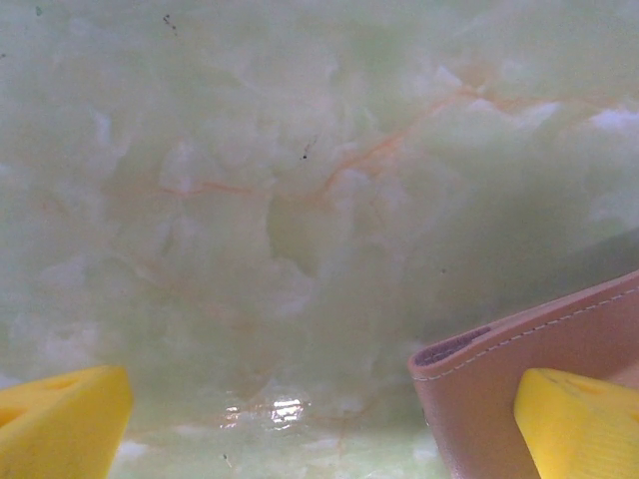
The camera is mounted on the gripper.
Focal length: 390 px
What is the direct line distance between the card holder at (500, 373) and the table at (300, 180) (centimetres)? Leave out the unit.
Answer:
6.5
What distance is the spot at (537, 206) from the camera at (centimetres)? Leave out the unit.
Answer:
9.6
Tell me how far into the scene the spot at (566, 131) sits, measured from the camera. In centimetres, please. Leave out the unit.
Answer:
9.4
